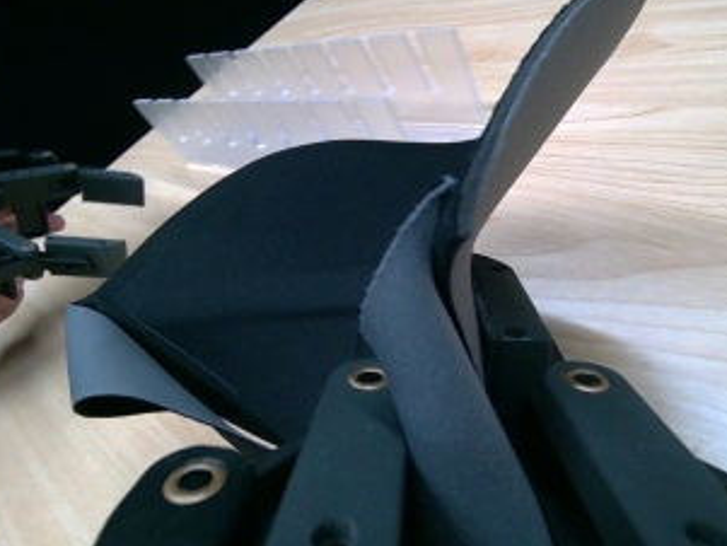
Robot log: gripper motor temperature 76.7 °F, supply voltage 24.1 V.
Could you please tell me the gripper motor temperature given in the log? The gripper motor temperature is given as 76.7 °F.
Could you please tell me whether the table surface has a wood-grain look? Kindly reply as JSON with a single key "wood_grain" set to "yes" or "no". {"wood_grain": "yes"}
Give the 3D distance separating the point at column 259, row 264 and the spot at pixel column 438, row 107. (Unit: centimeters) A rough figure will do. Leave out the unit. 19
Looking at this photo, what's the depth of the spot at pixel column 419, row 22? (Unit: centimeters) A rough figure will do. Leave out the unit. 49
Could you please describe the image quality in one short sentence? The image is somewhat soft and grainy, with the dark areas showing little detail.
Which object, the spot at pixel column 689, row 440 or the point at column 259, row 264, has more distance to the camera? point at column 259, row 264
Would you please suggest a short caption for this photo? Dark flexible material near robot grippers
